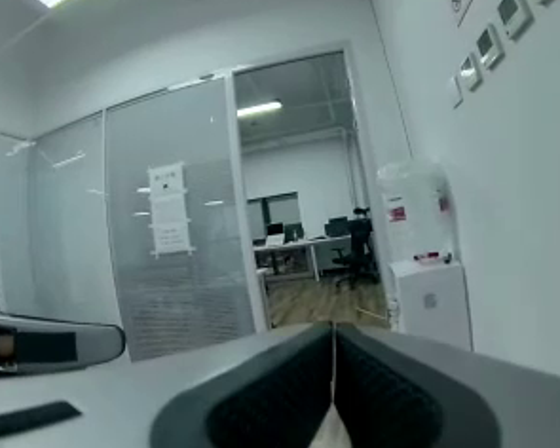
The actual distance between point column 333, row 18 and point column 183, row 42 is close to 1.31 m.
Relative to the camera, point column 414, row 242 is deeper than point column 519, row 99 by 0.66 m.
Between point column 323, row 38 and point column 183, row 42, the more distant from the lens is point column 183, row 42.
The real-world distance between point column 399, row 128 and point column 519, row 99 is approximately 1.27 m.
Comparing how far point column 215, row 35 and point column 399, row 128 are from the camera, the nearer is point column 399, row 128.
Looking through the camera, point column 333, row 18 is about 1.84 m away.
